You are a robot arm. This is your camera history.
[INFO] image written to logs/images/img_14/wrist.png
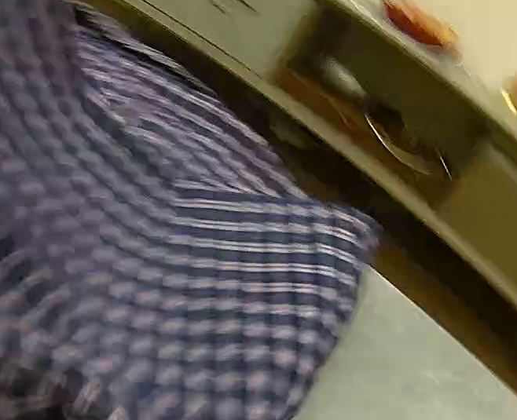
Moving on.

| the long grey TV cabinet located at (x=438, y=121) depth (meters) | 1.49 |
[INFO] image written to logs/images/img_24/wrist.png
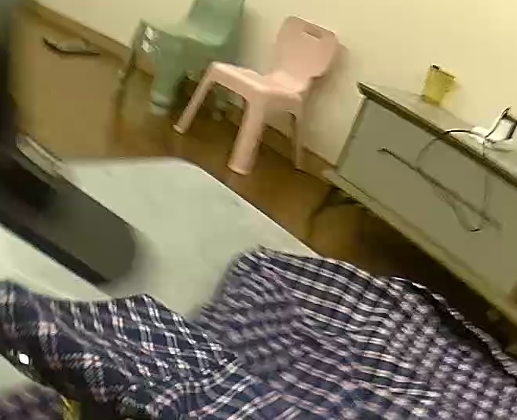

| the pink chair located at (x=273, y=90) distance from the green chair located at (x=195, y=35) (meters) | 0.48 |
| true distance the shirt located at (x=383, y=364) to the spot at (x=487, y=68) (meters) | 1.56 |
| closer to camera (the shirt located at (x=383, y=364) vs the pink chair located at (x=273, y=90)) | shirt |
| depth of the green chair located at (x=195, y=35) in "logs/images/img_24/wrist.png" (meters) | 2.19 |
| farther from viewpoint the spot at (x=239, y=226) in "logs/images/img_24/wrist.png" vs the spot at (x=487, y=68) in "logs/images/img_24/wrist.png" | spot at (x=487, y=68) in "logs/images/img_24/wrist.png" |
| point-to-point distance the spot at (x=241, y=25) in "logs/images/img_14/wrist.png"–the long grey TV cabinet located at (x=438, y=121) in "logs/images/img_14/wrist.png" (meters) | 0.56 |
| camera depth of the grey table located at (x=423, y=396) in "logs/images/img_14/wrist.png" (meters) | 0.25 |
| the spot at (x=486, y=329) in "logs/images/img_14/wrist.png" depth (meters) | 1.41 |
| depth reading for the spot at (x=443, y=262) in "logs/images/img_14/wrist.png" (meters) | 1.46 |
